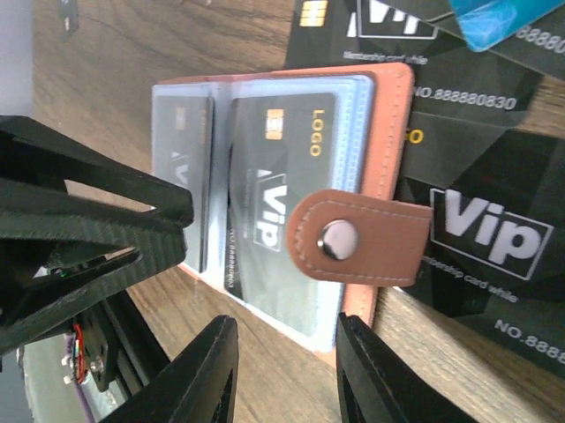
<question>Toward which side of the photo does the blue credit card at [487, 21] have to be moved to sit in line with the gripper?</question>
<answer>left</answer>
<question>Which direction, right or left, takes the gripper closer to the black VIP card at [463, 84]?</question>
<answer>right</answer>
